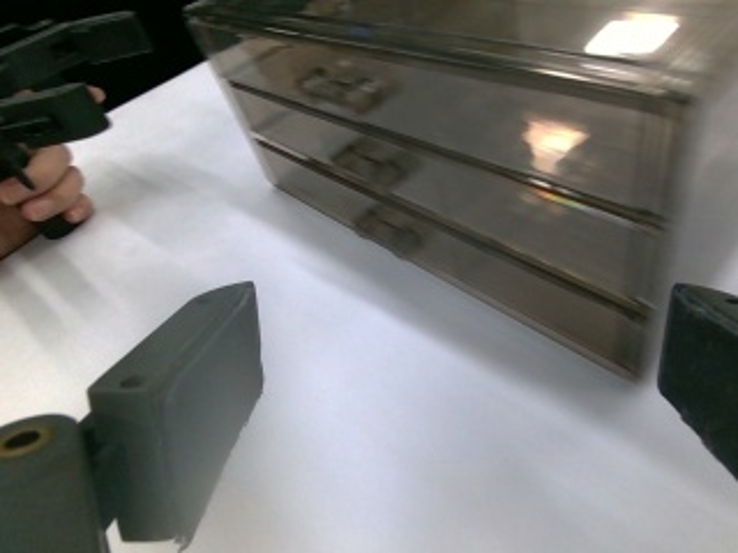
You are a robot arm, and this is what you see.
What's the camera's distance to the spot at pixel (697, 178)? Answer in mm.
About 112 millimetres.
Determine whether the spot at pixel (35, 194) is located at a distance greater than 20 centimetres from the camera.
Yes.
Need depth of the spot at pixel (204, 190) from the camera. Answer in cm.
About 33.6 centimetres.
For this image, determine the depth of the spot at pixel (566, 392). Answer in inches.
About 6.5 inches.
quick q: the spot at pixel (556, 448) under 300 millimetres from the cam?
Yes.
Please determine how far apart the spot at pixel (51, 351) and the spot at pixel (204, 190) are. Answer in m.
About 0.128 metres.
